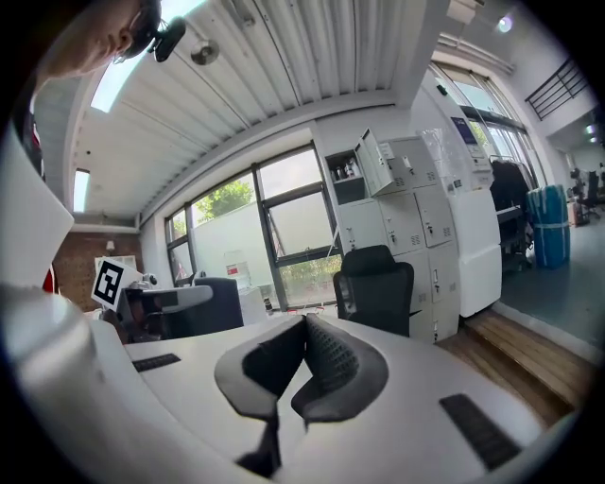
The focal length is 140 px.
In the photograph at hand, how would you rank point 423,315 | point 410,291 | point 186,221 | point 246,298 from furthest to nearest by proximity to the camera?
1. point 186,221
2. point 246,298
3. point 423,315
4. point 410,291

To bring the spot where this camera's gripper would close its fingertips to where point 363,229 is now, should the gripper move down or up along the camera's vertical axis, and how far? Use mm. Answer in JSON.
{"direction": "up", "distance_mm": 165}

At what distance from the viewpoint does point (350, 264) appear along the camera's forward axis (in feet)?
3.045

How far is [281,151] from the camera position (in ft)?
6.097

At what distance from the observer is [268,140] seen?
161.3 cm

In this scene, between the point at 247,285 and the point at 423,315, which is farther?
the point at 247,285

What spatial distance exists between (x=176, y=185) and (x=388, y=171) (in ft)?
10.112

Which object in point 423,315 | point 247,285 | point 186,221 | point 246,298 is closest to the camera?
point 423,315

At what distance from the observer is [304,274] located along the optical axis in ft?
6.216

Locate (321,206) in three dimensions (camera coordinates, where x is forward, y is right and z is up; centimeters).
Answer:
(184.6, 23.2, 50.7)

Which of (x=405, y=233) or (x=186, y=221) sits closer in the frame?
(x=405, y=233)

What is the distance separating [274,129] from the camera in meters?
1.533

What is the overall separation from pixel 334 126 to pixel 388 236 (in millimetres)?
1511

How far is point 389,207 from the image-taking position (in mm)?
931

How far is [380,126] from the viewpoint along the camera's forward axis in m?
1.310

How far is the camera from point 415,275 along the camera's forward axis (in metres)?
0.897

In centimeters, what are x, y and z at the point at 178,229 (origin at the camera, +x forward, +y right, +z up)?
(251.9, -274.9, 34.2)

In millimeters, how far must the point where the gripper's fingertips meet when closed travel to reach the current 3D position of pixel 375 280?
892

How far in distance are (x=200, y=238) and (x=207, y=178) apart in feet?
3.568

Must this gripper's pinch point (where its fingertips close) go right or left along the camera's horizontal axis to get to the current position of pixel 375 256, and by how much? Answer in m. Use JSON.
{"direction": "right", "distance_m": 0.453}

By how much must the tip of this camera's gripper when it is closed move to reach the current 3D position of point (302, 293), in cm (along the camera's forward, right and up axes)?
(180.9, -2.5, -61.9)

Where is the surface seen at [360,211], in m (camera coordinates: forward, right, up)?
(0.982, 0.408, 0.244)

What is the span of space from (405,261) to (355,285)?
41.3cm

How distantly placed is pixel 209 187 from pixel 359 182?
8.091 ft

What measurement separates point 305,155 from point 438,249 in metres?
1.941

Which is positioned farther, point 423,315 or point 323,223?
point 323,223

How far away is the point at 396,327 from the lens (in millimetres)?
675
